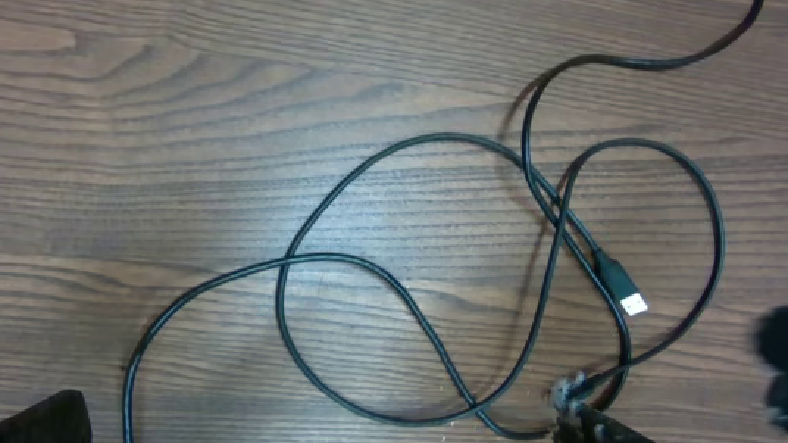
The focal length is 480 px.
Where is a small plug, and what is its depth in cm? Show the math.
Position in the image: (610, 271)
Opposite edges: (596, 250), (637, 312)
Size in pixels = sqrt((637 - 596)^2 + (312 - 250)^2) = 74 px
Real size: about 4.8 cm
Distance = focal length * real size / size in pixels = 480 * 4.8 / 74 = 31.1 cm
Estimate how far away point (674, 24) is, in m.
0.33
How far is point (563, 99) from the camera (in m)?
0.31
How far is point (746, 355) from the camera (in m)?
0.33
